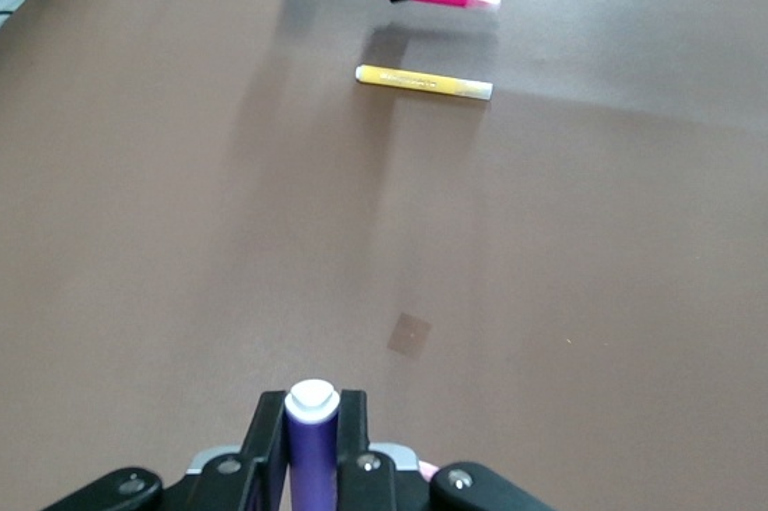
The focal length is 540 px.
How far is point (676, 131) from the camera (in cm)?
52.0
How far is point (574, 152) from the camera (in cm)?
49.9
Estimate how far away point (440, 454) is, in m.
0.343
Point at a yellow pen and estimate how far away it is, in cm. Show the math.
Pixel: (366, 73)
Endpoints: (356, 72), (491, 91)
Apparent size = √((491 − 356)² + (91 − 72)²) = 136 px
Actual size ≈ 13.6 cm
Depth = focal length × actual size / apparent size = 540 × 13.6 / 136 = 54.0 cm
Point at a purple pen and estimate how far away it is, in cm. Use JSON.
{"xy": [310, 401], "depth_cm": 14.5}
